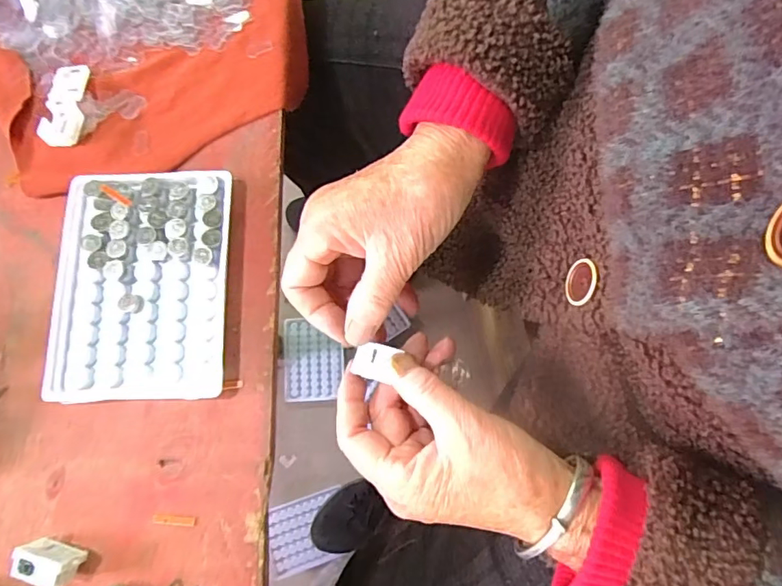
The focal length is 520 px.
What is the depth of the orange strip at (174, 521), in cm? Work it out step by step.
Edges: (152, 518), (196, 522)
Physical size: about 2.3 cm
Size in pixels = sqrt((196 - 152)^2 + (522 - 518)^2) = 44 px
Distance = focal length * physical size / size in pixels = 520 * 2.3 / 44 = 27.2 cm
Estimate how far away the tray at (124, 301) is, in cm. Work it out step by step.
Edges: (136, 174), (136, 399)
Physical size: about 12.8 cm
Size in pixels = 399 - 174 = 225 px
Distance = focal length * physical size / size in pixels = 520 * 12.8 / 225 = 29.6 cm
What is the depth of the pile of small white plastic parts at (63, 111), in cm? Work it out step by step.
Edges: (81, 65), (54, 147)
Physical size: about 5.4 cm
Size in pixels = sqrt((81 - 54)^2 + (147 - 65)^2) = 86 px
Distance = focal length * physical size / size in pixels = 520 * 5.4 / 86 = 32.7 cm
